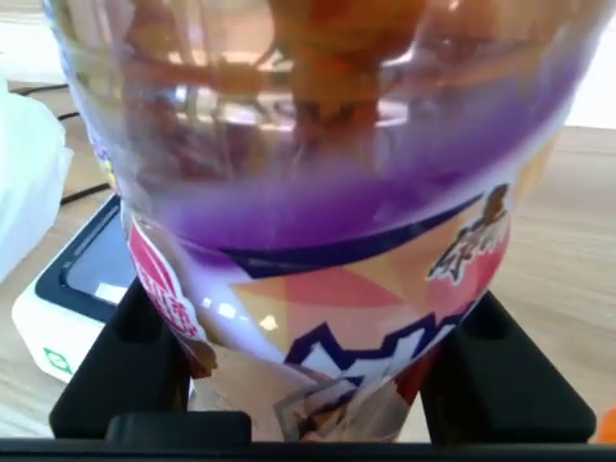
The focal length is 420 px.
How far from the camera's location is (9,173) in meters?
0.248

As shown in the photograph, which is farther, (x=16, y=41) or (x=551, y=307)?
(x=16, y=41)

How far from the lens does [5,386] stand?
0.212 metres

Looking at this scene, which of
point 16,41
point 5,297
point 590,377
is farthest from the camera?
point 16,41

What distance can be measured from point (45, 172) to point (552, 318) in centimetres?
33.3

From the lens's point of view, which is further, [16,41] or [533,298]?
[16,41]

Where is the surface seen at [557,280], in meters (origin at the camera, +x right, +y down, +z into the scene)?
(0.140, 0.028, 0.252)

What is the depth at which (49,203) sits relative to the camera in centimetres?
29.5

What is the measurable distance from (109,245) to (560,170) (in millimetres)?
314

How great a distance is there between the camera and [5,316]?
253 millimetres

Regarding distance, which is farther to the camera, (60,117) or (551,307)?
(60,117)

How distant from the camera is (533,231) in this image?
0.918 ft

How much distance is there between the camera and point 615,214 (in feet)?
0.941

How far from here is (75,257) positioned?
217 millimetres

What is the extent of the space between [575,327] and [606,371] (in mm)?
24

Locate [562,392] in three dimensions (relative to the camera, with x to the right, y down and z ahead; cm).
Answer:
(4.3, 2.7, 7.5)

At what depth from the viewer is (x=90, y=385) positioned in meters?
0.070

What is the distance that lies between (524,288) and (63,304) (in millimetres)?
248

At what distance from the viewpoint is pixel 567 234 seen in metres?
0.277

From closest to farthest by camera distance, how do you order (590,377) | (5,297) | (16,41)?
(590,377)
(5,297)
(16,41)

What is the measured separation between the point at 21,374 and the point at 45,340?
43 mm

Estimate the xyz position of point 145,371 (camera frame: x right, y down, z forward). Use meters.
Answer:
(-0.030, 0.026, 0.074)

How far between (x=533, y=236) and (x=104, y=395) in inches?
10.72
